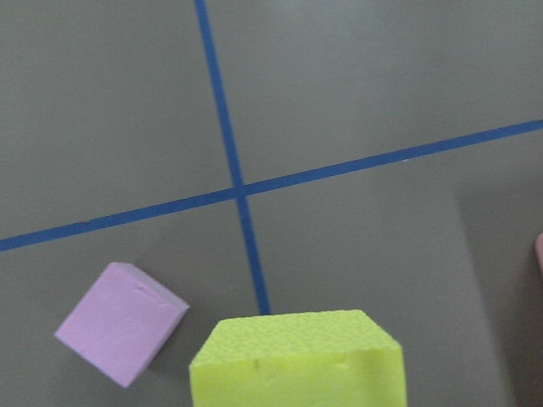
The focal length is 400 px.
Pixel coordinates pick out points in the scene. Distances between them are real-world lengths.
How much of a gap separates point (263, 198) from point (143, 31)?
19.6 centimetres

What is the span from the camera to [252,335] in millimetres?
131

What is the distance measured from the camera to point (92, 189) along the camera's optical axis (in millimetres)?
352

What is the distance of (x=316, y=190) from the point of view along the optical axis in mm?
368

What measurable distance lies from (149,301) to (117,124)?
172 millimetres

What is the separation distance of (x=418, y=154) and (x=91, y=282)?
317 millimetres

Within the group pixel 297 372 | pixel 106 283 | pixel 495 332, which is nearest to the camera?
pixel 297 372

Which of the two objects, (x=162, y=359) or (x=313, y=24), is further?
(x=313, y=24)

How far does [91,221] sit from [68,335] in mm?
106

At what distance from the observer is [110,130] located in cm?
36.3

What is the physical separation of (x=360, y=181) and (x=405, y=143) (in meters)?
0.06

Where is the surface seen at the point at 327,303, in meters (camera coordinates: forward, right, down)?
(0.352, 0.049, 0.088)

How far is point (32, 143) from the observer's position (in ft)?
1.17

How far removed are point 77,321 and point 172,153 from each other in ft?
0.53

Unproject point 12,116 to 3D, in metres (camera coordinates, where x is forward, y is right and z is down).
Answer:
(0.358, -0.232, -0.078)

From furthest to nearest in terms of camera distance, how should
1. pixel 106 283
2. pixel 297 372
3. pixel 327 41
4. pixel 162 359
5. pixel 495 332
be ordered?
pixel 327 41, pixel 495 332, pixel 162 359, pixel 106 283, pixel 297 372

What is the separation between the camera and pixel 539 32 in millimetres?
416

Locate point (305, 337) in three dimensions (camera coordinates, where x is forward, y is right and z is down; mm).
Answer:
(124, 11, 42)

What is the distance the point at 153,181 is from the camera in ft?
1.17

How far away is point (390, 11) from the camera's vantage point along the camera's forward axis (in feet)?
1.33

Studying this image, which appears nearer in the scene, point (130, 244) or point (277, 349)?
point (277, 349)

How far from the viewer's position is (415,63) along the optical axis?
39.9 centimetres

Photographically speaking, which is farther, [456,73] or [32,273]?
[456,73]
